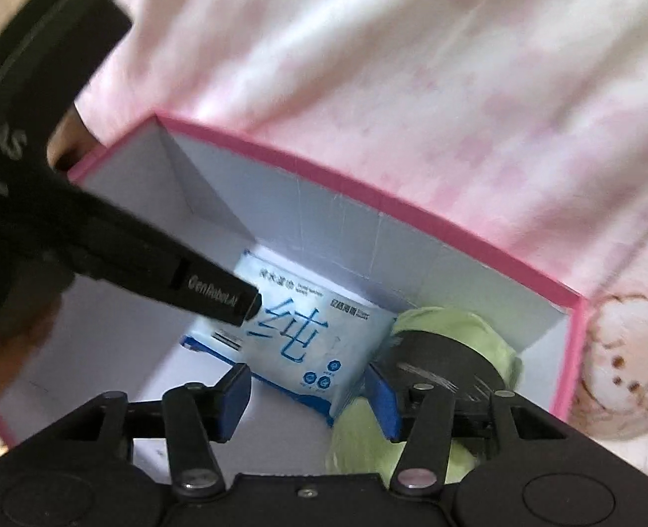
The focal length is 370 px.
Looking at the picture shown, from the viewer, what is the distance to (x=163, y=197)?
0.26 metres

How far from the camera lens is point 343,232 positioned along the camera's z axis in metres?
0.22

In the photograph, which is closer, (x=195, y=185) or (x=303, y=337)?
(x=303, y=337)

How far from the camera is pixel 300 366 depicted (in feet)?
0.68

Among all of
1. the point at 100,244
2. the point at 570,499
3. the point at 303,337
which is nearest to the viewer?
the point at 570,499

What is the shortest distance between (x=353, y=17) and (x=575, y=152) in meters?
0.13

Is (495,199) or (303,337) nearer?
(495,199)

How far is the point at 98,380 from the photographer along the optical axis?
206 mm

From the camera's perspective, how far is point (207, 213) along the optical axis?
0.954 feet

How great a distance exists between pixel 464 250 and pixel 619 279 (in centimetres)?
9.4

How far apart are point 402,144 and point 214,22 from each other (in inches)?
5.80

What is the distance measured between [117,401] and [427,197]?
18.1cm

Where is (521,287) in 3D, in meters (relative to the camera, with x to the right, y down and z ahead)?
(0.099, 0.011, 0.167)

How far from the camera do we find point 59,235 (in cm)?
8.5

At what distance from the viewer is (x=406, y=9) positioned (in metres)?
0.15

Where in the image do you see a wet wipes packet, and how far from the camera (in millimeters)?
(310, 342), 216 millimeters

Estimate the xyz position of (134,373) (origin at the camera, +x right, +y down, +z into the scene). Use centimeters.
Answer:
(-12.8, 7.3, 22.0)

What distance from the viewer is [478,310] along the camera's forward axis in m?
0.20
